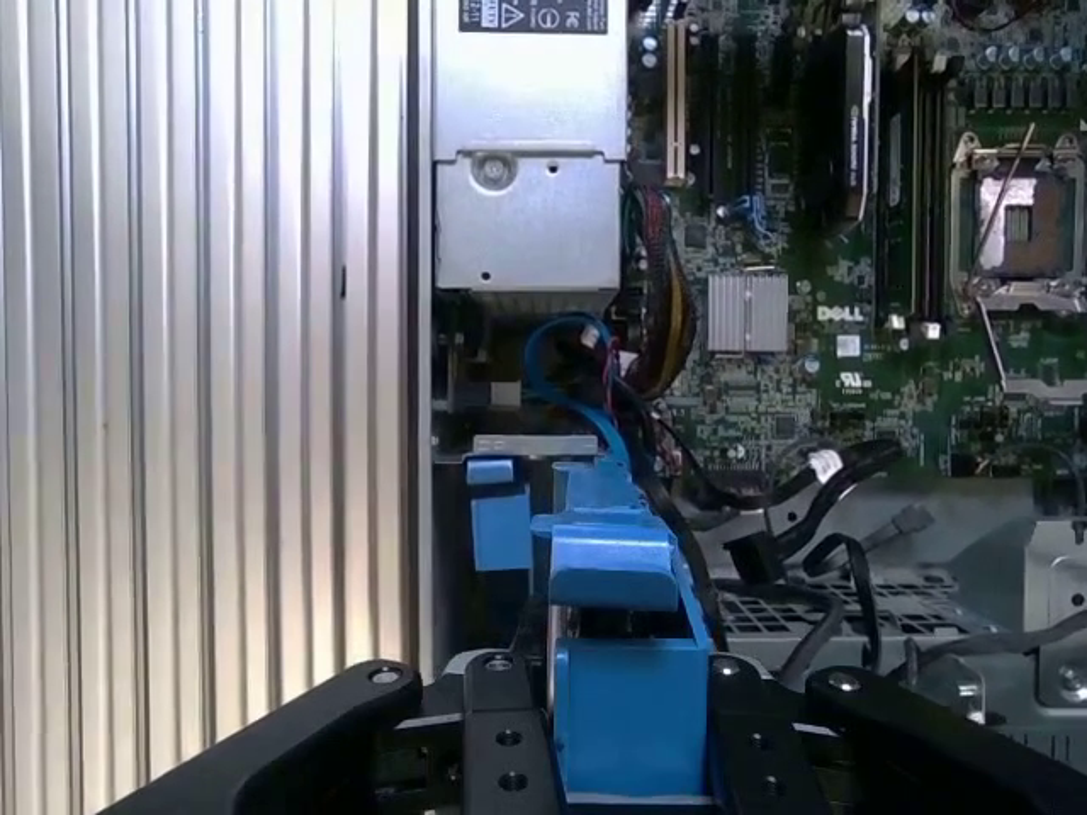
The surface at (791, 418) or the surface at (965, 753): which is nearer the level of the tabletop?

The surface at (791, 418).

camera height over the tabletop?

39.7 cm.

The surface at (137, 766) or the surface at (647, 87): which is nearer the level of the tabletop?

The surface at (137, 766).

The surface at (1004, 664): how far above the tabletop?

10.6 cm.

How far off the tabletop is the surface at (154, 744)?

0.0 cm.

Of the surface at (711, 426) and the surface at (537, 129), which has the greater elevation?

The surface at (537, 129).

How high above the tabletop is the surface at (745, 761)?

31.3 cm.

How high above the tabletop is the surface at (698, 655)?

29.7 cm.

